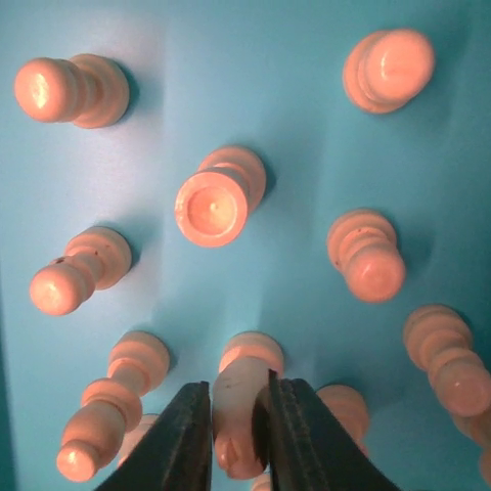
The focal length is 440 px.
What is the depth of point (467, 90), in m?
0.093
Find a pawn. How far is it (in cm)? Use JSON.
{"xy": [94, 263], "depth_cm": 10.1}
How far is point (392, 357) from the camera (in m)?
0.115
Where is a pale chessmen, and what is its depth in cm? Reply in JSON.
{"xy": [105, 416], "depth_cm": 9.2}
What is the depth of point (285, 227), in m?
0.108
